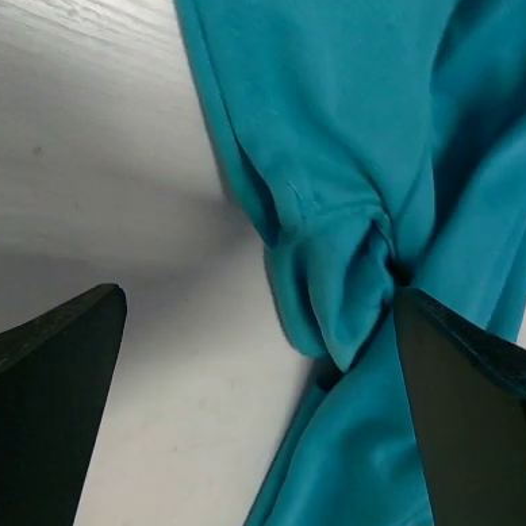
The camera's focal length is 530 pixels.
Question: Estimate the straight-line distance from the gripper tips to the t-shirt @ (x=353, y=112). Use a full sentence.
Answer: Measured at the fingertips, my distance to the t-shirt @ (x=353, y=112) is 67 mm.

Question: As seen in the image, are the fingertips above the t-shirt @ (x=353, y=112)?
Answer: No.

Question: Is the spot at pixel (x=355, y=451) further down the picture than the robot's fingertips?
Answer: Yes.

